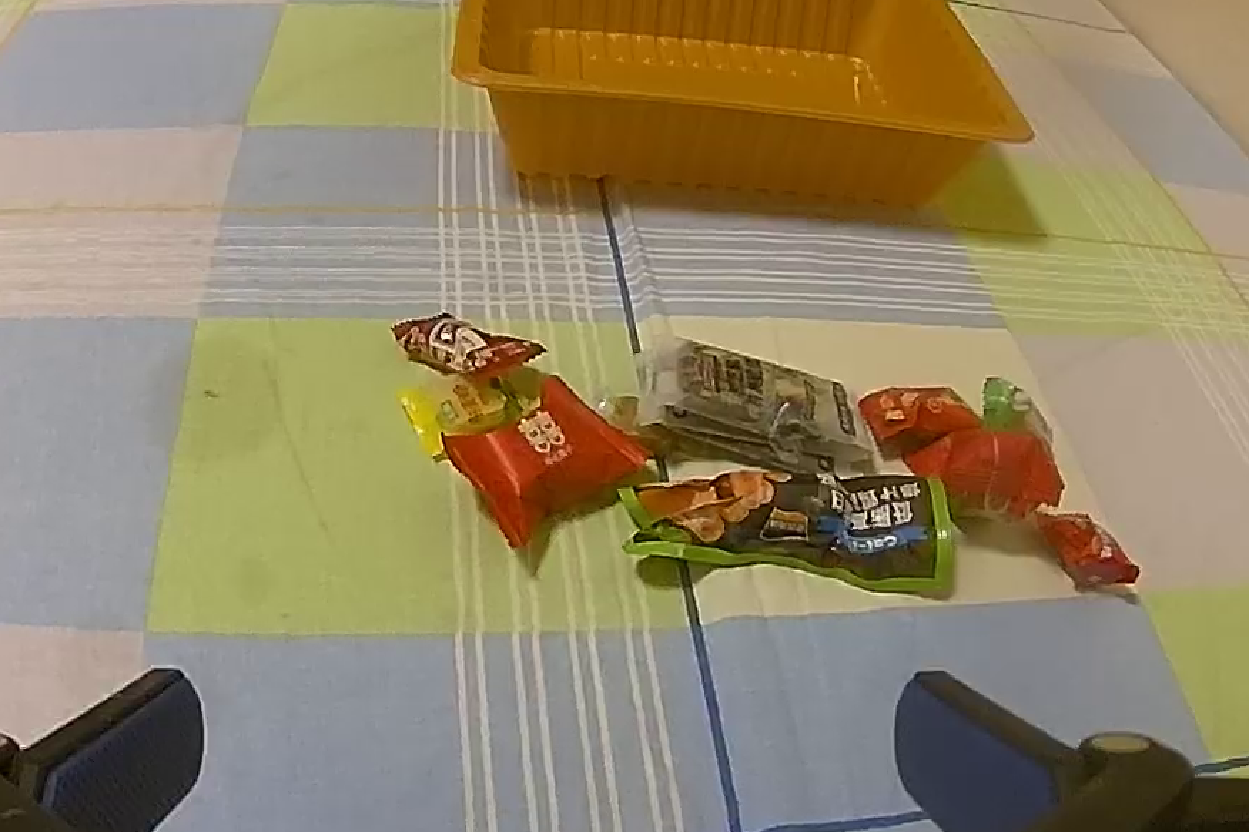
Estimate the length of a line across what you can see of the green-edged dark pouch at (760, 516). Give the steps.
True size ≈ 11.2 cm
Edge pixels: (625, 502), (954, 538)
Apparent size = √((954 - 625)² + (538 - 502)²) = 331 px
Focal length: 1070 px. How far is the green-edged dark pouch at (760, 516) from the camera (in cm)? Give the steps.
Distance from the camera = focal length · true size / apparent size = 1070 · 11.2 / 331 = 36.2 cm
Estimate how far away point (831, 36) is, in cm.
60.6
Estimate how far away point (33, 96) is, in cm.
51.7
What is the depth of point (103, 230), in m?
0.45
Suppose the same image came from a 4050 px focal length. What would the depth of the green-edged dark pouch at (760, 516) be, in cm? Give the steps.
Distance from the camera = focal length · true size / apparent size = 4050 · 11.2 / 331 = 137.0 cm
